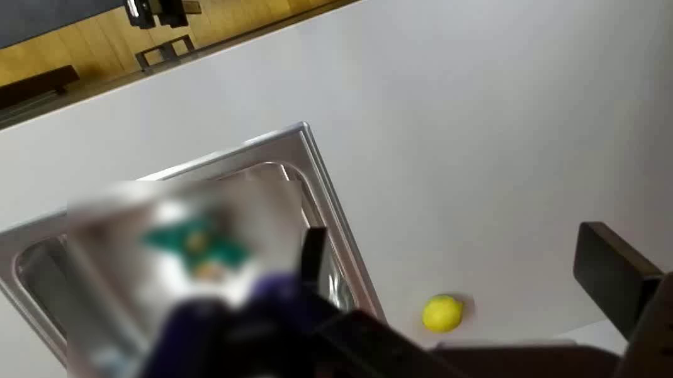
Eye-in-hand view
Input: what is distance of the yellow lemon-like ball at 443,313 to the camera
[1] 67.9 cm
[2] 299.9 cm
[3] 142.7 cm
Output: [1]
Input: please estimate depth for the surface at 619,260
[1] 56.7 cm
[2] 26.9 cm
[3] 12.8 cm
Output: [3]
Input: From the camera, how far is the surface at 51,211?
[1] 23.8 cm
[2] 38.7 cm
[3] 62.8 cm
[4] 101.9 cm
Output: [3]
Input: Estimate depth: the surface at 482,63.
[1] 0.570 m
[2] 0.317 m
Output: [1]
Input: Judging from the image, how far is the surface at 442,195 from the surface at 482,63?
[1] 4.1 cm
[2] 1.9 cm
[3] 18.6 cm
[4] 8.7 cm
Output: [3]
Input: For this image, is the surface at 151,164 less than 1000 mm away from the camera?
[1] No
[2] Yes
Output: [2]
